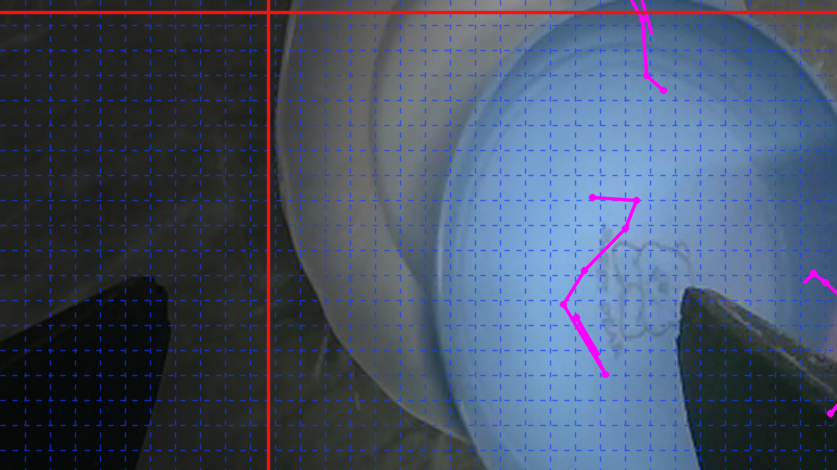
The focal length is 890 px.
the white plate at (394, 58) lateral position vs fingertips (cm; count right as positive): -1.4
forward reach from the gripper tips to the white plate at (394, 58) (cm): 12.1
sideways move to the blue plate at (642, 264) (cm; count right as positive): 6.9
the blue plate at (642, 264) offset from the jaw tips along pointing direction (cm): 10.0
